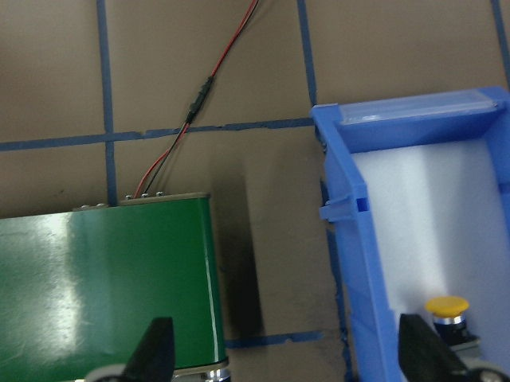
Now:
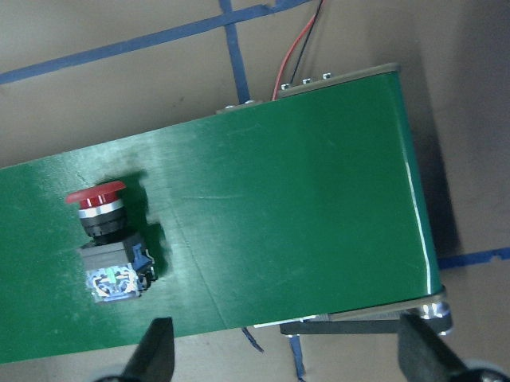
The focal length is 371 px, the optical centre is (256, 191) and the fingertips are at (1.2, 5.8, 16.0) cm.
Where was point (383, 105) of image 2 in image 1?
[193, 220]
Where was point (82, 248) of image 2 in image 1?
out of view
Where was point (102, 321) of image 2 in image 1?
out of view
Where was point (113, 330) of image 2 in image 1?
out of view
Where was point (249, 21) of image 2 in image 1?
[124, 141]
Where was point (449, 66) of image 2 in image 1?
[264, 193]
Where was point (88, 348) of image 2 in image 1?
out of view
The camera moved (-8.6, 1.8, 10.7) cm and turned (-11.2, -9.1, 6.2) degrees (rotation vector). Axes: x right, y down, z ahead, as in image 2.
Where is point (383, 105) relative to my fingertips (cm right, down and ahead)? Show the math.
In image 1: (193, 220)
Lens distortion: small
Corrected for the turn = (193, 220) rotated by (11.2, 9.1, -6.2) degrees = (252, 151)
Shift in x = 252 - 383 = -131 px
Pixels from centre = 252 - 256 = -4 px
Depth = (focal length × move right - pixels from centre × move ahead) / shift = (371 × (-8.6) - (-4) × 10.7) / (-131) = (-3190.6 - (-42.8)) / (-131) = -3147.8 / (-131) = 24.0 cm
Right of the camera = (x - centre x) × depth / focal length = (383 - 256) × 24.0 / 371 = 8.2 cm
Down from the camera = (y - centre y) × depth / focal length = (105 - 191) × 24.0 / 371 = -5.6 cm
Offset = (right, down, depth) - fingertips = (8.2, -5.6, 24.0) - (1.2, 5.8, 16.0) = (7.0, -11.4, 8.0) cm
Between the fingers? no
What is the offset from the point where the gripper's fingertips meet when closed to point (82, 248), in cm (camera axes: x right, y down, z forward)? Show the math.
In image 1: out of view, so can't triangulate
Depth by eye ≈ 25.1 cm
Right of the camera = (x - centre x) × depth / focal length = (82 - 256) × 25.1 / 371 = -11.8 cm
Down from the camera = (y - centre y) × depth / focal length = (248 - 191) × 25.1 / 371 = 3.9 cm
Offset = (right, down, depth) - fingertips = (-11.8, 3.9, 25.1) - (1.2, 5.8, 16.0) = (-13.0, -1.9, 9.1) cm
Between the fingers? no
